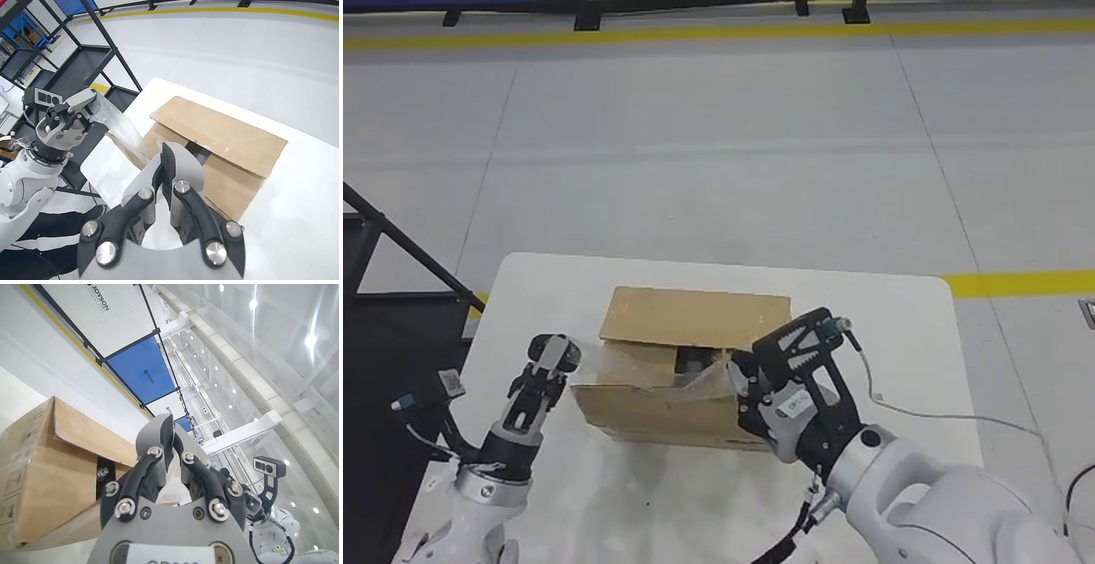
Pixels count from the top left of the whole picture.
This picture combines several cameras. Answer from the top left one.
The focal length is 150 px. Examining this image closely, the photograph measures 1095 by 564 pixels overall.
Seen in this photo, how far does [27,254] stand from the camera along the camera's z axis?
539 mm

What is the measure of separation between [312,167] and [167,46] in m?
1.998

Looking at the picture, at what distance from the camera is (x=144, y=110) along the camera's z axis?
0.695m

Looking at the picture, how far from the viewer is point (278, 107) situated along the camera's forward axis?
1126 mm

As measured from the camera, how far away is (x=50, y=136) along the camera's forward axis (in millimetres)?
231

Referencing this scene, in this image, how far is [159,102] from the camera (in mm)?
687

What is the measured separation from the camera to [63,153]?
0.277 meters

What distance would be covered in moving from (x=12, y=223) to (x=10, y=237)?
0.154ft

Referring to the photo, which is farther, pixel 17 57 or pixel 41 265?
pixel 17 57

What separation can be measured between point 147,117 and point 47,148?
17.63 inches

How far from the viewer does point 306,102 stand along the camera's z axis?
3.542 ft

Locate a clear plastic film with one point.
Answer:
[121,127]

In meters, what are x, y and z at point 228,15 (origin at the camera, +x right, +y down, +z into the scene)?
(0.730, -1.544, 1.800)

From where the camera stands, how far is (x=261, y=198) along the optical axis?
406mm

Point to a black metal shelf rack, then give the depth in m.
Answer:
(69,63), 0.849 m

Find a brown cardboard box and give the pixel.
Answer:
(228, 155)

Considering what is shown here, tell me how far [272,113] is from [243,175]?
1077mm

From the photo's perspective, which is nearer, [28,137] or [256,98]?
[28,137]

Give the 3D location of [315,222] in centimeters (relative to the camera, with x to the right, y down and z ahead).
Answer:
(37.3, 21.1, 34.4)

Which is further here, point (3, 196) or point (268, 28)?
point (268, 28)
